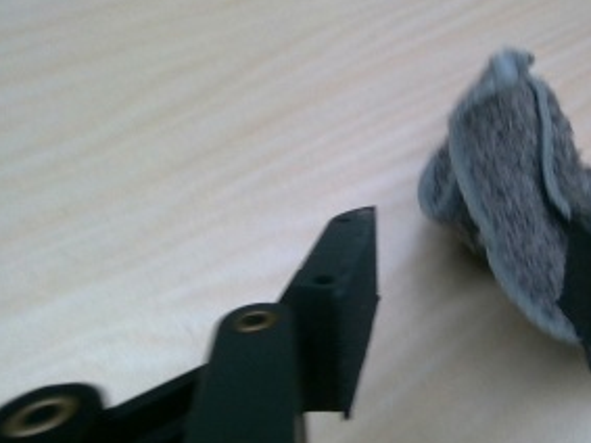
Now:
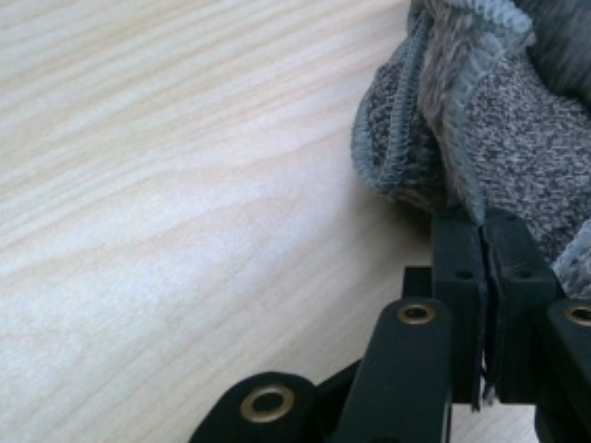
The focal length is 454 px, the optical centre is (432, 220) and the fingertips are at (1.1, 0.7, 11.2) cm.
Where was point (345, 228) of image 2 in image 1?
[406, 276]
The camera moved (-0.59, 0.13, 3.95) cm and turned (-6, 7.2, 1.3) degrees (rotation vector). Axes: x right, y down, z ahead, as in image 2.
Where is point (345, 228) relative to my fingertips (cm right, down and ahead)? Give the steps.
Same point in image 1: (406, 276)
Lens distortion: small
Without the rotation = (406, 276) rotated by (6, -7.2, -1.3) degrees = (349, 230)
Shift in x = 349 - 345 = 4 px, too small to triangulate
Depth ≈ 13.0 cm
Right of the camera = (x - centre x) * depth / focal length = (345 - 432) * 13.0 / 454 = -2.5 cm
Down from the camera = (y - centre y) * depth / focal length = (228 - 220) * 13.0 / 454 = 0.2 cm
From the fingertips = (right, down, depth) - fingertips = (-2.5, 0.2, 13.0) - (1.1, 0.7, 11.2) = (-3.6, -0.5, 1.8) cm
Between the fingers? no
